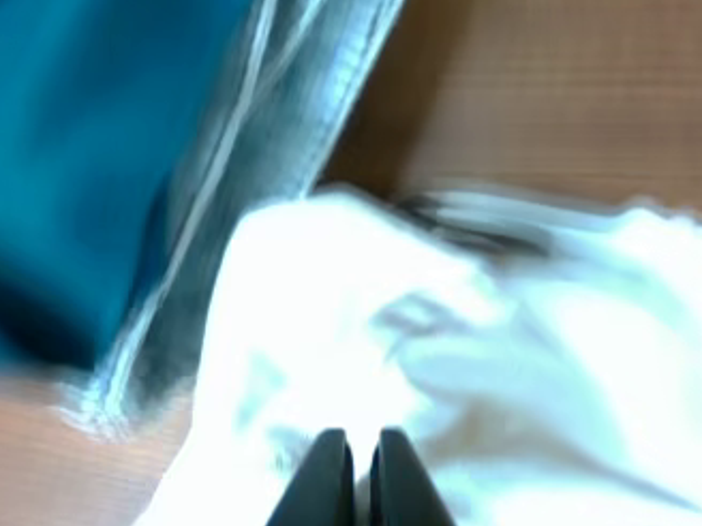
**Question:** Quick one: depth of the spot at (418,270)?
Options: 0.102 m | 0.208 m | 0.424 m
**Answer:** 0.208 m

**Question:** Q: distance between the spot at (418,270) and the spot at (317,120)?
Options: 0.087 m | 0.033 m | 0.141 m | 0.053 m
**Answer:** 0.053 m

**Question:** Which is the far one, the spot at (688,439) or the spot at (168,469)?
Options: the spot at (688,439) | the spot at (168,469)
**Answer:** the spot at (168,469)

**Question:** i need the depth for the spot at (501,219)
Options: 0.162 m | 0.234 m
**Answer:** 0.234 m

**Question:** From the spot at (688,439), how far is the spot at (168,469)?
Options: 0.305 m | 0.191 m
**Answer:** 0.191 m

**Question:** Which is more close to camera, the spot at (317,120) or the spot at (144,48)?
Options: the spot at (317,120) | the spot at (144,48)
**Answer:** the spot at (144,48)

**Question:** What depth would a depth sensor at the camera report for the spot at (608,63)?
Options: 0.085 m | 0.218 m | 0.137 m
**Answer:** 0.218 m

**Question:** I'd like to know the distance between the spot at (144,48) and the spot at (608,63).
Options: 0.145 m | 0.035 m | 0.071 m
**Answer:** 0.145 m

